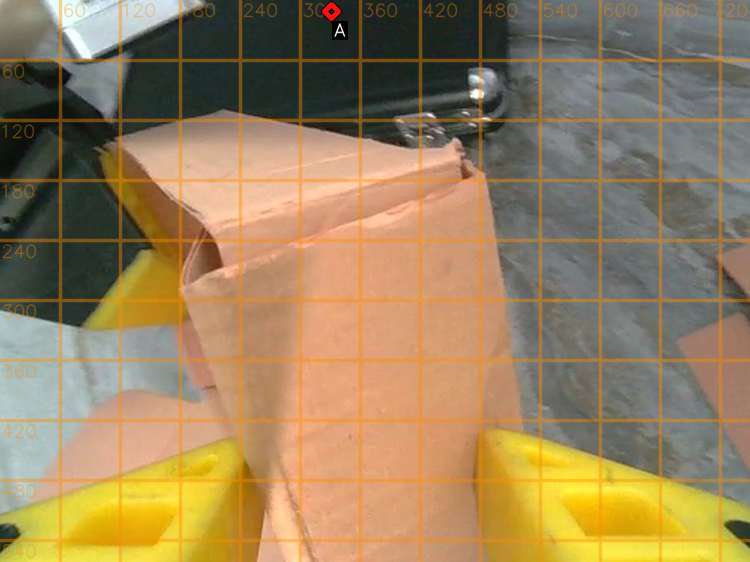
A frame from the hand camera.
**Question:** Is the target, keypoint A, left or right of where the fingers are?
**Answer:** left

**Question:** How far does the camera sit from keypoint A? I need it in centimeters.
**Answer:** 40.4 cm

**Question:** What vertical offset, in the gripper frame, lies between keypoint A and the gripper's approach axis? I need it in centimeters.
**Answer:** up by 4.0 cm

